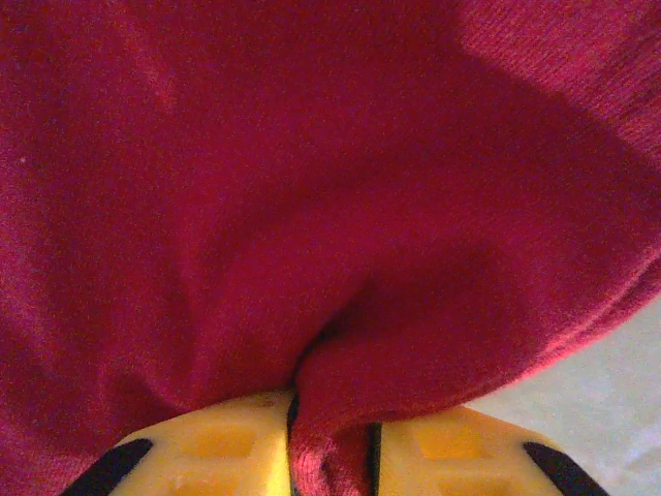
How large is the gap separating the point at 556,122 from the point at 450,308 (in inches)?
1.35

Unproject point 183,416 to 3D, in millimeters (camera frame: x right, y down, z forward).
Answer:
(-26, 30, 71)

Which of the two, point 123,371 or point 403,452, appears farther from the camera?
point 123,371

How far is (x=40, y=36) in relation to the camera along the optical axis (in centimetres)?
6.6

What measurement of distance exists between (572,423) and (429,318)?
0.169ft

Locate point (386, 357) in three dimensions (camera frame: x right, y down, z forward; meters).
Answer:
(0.009, 0.018, 0.067)

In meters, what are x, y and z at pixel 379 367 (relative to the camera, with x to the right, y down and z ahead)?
(0.008, 0.019, 0.066)

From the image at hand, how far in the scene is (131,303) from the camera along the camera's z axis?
0.265 feet

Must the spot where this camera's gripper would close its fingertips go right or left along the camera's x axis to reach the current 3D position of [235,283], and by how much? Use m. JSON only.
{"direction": "left", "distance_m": 0.018}

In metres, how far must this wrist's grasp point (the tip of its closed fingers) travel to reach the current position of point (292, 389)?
0.015

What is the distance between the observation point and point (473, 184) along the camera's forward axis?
6.8cm

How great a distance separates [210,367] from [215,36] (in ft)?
0.185

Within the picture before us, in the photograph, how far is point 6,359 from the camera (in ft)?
0.284

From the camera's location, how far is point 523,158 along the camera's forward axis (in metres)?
0.067

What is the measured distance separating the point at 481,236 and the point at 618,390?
53 millimetres

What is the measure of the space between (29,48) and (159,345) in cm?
5.7

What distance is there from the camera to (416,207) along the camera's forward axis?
0.067m

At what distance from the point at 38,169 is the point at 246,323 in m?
0.048

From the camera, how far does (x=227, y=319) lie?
2.81 inches

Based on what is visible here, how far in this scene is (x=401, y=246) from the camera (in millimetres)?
67

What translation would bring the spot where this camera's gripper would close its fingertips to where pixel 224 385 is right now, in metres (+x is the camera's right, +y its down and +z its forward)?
(-0.021, -0.004, -0.019)

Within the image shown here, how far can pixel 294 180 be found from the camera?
0.070m
